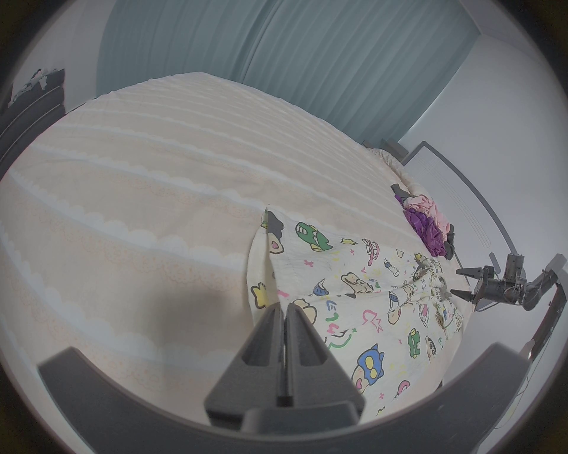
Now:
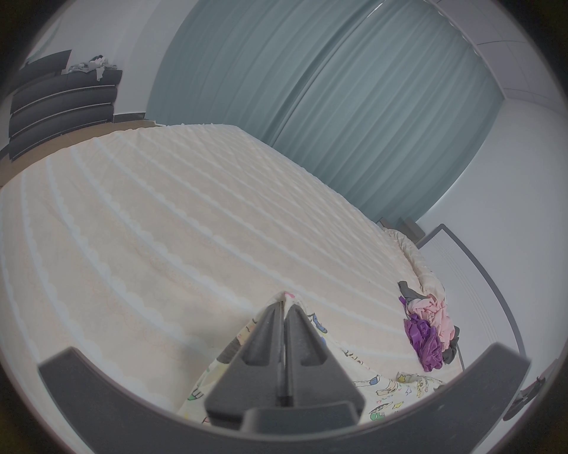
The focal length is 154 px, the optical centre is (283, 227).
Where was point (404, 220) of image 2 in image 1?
[386, 141]
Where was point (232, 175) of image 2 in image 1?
[222, 102]
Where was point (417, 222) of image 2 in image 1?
[399, 141]
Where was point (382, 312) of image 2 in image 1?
[384, 200]
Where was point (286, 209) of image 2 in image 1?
[280, 123]
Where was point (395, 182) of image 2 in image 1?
[374, 103]
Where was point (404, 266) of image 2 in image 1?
[393, 177]
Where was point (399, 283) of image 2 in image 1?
[392, 186]
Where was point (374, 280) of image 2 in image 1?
[370, 178]
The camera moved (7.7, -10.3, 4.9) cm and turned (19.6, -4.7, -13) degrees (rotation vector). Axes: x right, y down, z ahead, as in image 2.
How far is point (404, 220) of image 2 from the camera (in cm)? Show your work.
In image 1: (386, 141)
Lens distortion: too large to triangulate
Depth ≈ 144.7 cm
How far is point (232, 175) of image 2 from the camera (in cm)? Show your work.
In image 1: (222, 102)
Lens distortion: too large to triangulate
Depth ≈ 43.3 cm
